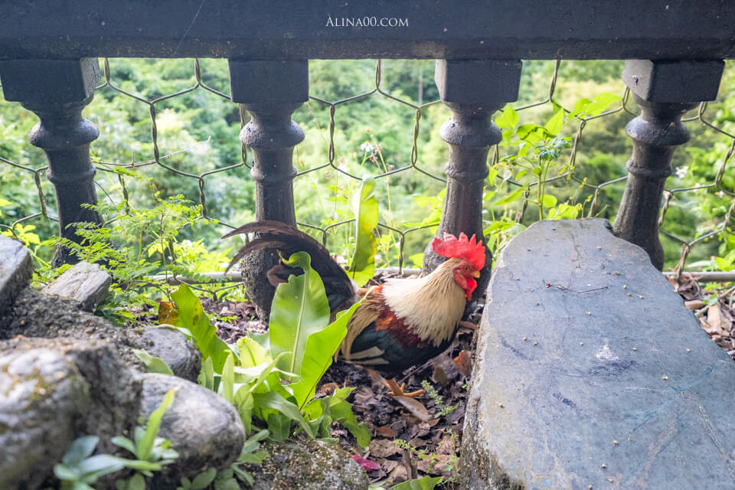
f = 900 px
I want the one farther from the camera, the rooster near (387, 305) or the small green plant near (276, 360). I'd go with the rooster.
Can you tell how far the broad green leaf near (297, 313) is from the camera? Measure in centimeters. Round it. 117cm from the camera.
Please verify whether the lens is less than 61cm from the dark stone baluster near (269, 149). no
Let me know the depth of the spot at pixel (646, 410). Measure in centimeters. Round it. It's about 105cm away.
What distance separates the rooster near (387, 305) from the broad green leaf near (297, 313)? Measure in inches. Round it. Somewhere around 9in.
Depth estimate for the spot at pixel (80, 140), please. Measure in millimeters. 1311mm from the camera.
